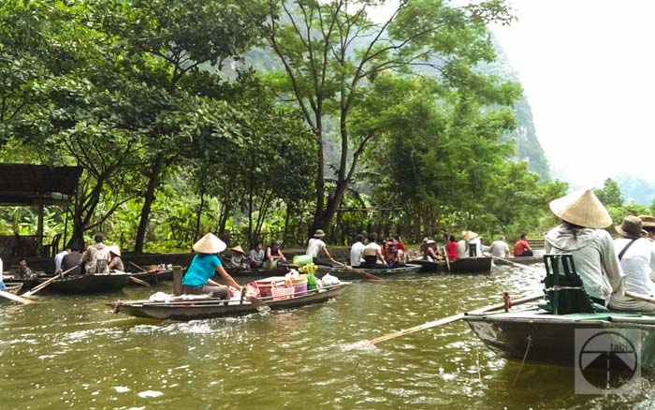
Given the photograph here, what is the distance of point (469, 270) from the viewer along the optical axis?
54.9 ft

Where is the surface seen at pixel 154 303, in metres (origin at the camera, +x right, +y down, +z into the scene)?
(-2.61, 1.49, 7.96)

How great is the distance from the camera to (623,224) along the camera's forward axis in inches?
219

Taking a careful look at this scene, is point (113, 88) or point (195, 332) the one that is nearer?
point (195, 332)

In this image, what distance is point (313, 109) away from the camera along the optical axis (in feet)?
65.2

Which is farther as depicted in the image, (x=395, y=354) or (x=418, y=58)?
(x=418, y=58)

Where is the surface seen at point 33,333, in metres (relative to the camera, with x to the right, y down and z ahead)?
(-4.34, 1.90, 7.77)

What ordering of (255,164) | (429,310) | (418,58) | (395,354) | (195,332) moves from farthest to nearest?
(418,58) → (255,164) → (429,310) → (195,332) → (395,354)

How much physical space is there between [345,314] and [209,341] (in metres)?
2.94

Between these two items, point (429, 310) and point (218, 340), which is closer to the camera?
point (218, 340)

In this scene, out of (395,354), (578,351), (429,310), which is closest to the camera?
(578,351)

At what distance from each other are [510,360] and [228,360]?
3167mm

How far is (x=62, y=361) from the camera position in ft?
20.3

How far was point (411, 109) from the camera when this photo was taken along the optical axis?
1939 cm

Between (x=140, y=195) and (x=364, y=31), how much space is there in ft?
33.6

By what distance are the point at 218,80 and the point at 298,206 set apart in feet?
19.6

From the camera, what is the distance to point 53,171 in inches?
537

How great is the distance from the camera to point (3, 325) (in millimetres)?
8383

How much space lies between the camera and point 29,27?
12.9 meters

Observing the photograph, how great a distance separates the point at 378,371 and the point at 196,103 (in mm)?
9662

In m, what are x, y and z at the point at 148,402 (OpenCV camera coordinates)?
(-1.62, 1.79, 4.78)

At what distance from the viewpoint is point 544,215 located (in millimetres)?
34406

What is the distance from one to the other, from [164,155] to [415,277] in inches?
322
